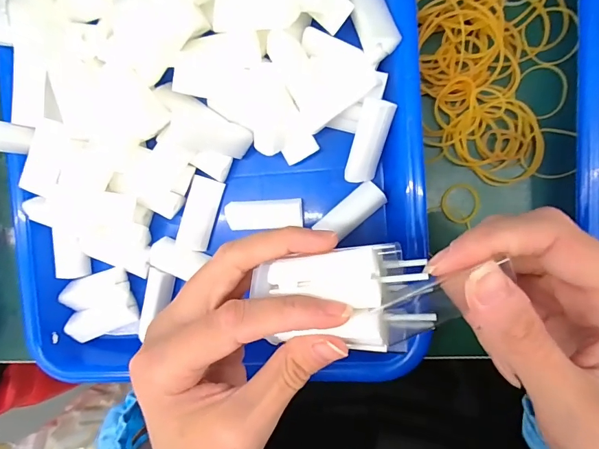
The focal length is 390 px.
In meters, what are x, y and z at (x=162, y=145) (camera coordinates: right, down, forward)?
(-0.080, -0.046, 0.226)

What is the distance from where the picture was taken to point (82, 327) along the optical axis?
10.24 inches

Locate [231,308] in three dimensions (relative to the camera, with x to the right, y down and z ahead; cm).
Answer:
(-2.6, 3.2, 14.8)

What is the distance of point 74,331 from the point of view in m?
0.26

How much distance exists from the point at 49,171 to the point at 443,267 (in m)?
0.23

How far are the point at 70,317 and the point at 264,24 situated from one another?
0.22 metres

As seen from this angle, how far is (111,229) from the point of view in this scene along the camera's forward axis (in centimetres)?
24.2

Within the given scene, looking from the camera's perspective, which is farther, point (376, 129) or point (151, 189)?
point (151, 189)

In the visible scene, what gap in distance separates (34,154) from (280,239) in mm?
167

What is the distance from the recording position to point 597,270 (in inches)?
5.14

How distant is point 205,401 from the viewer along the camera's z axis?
158 millimetres

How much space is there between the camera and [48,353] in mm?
245

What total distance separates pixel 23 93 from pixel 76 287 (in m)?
0.12

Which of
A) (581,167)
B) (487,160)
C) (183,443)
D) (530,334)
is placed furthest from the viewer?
(487,160)

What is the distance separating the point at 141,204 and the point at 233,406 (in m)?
0.14

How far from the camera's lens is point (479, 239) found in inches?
5.55

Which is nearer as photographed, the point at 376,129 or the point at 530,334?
the point at 530,334

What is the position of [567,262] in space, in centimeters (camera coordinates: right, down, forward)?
(9.2, 1.3, 13.4)

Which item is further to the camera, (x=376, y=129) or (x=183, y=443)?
(x=376, y=129)

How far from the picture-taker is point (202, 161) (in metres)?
0.23

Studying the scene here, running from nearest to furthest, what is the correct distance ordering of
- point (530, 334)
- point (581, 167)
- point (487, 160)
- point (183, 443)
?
point (530, 334)
point (183, 443)
point (581, 167)
point (487, 160)

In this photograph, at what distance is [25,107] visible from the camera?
0.744 feet
